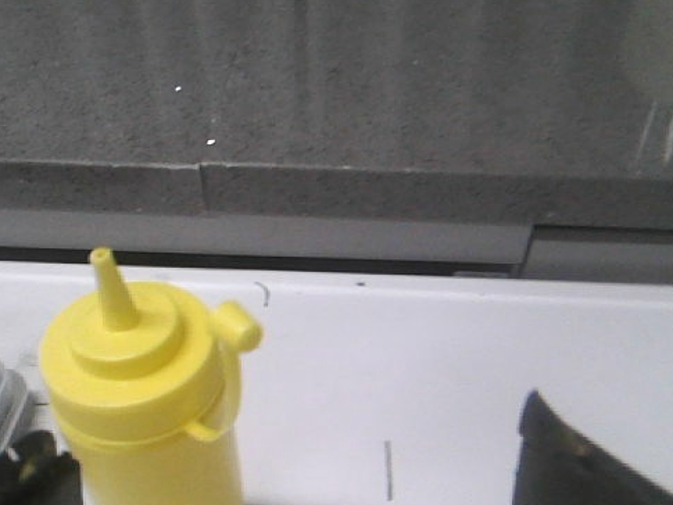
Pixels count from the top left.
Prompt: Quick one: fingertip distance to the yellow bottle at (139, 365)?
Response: 11.0 cm

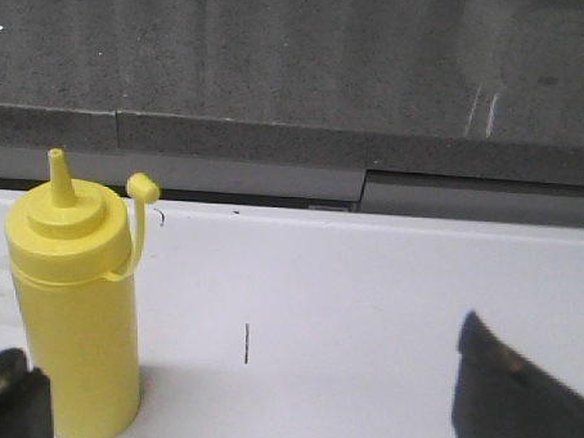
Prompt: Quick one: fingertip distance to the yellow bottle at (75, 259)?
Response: 20.1 cm

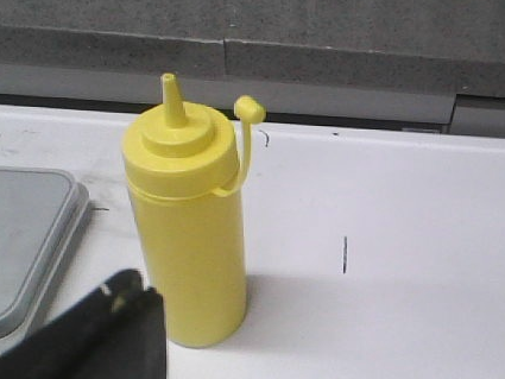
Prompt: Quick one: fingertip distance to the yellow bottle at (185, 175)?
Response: 20.0 cm

